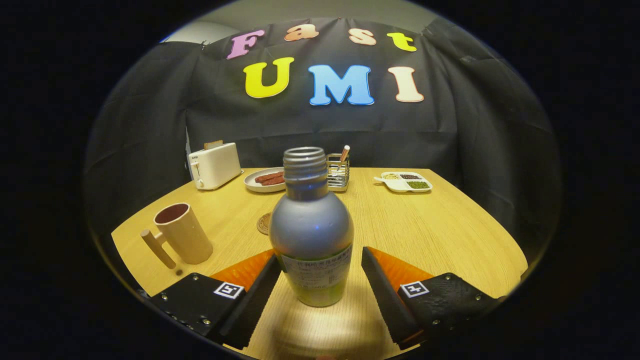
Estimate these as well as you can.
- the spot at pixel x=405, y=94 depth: 62.0 cm
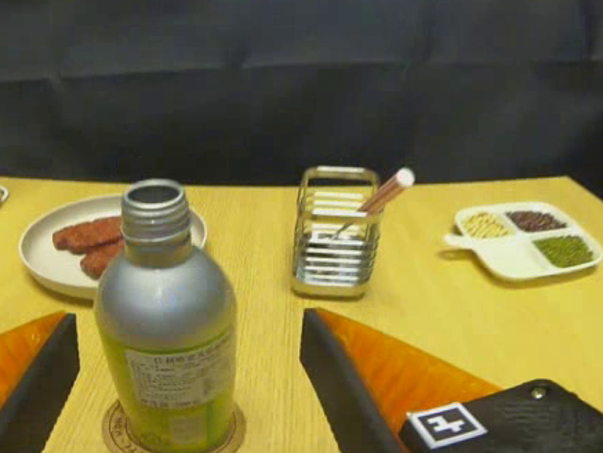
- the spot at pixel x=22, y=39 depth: 60.6 cm
